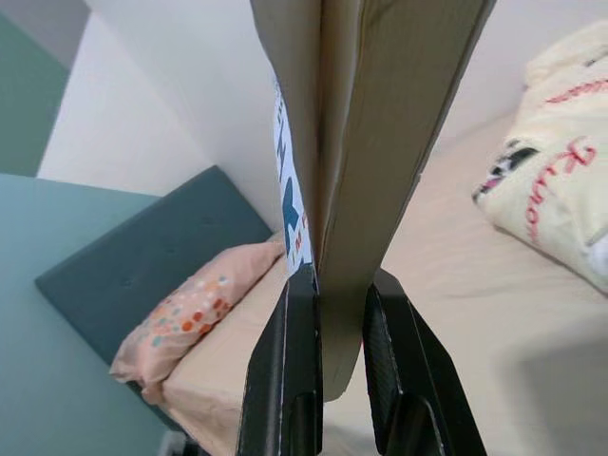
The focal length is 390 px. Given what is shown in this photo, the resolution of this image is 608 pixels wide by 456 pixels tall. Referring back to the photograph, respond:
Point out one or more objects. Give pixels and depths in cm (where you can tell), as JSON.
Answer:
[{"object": "green headboard", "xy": [143, 257]}, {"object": "spotted peach pillow", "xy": [181, 318], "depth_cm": 117.8}]

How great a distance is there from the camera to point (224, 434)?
2.699 feet

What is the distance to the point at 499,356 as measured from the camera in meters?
0.39

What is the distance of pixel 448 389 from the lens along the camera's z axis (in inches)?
2.65

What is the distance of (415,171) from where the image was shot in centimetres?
6.5

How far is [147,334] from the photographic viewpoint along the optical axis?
1164 mm

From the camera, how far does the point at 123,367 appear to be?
122.3cm

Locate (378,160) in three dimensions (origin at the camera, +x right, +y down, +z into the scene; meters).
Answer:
(0.012, -0.010, 0.064)

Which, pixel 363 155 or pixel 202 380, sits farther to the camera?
pixel 202 380

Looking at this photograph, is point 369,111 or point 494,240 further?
point 494,240

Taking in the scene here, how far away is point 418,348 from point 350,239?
0.02m

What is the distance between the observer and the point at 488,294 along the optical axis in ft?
1.61

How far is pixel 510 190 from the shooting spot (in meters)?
0.53

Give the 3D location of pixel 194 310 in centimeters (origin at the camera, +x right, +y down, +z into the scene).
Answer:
(-35.0, 27.5, 120.2)

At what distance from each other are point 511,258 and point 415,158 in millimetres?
532

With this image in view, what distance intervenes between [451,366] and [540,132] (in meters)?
0.66

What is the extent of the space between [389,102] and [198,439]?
116.9 centimetres

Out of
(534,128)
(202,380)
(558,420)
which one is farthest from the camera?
(202,380)
